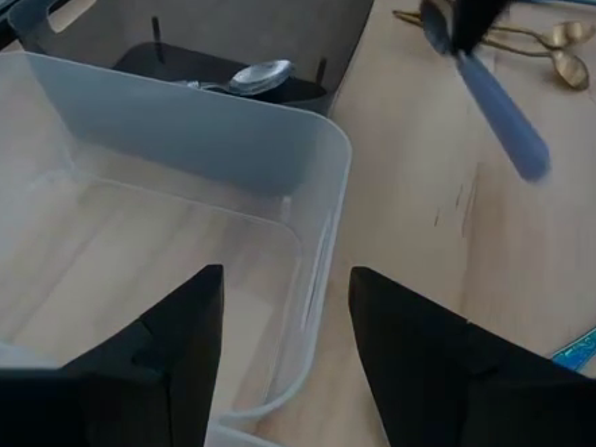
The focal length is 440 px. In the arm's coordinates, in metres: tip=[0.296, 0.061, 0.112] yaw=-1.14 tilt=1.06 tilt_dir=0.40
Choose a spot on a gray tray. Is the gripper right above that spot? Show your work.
Gray tray: pixel (223, 22)
Where the gripper would land: (262, 426)
Error right in the picture ≈ -0.031 m
Error up in the picture ≈ 0.284 m
Picture right, in the arm's axes = (cos(yaw), sin(yaw)) = (cos(-1.14), sin(-1.14)) = (0.418, -0.909)
Picture up, in the arm's axes = (-sin(yaw), cos(yaw)) = (0.909, 0.418)
Move = error right * picture right + error up * picture up = -0.031 * (0.418, -0.909) + 0.284 * (0.909, 0.418) = (0.245, 0.147) m
New position = tip + move = (0.296, 0.061) + (0.245, 0.147) = (0.541, 0.208) m
Length of the move = sqrt(0.245^2 + 0.147^2) = 0.286 m
Lined up (within 0.02 m)? 0.286 >= 0.02, so no
